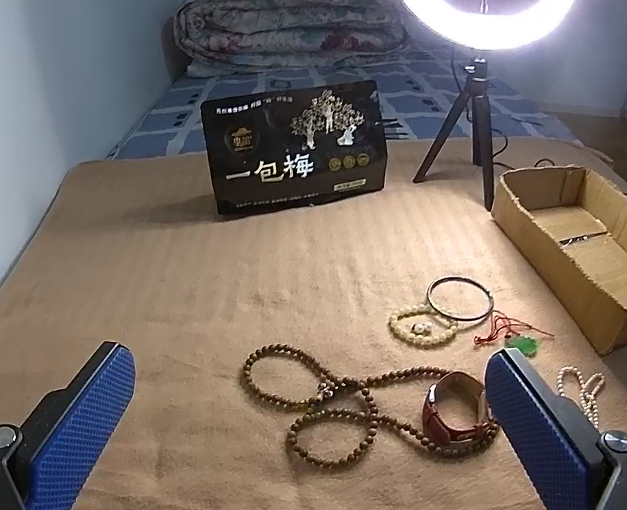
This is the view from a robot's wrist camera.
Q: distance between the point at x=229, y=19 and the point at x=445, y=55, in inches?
30.9

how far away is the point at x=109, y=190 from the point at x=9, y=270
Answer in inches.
8.2

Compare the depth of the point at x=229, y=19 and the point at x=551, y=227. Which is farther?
point at x=229, y=19

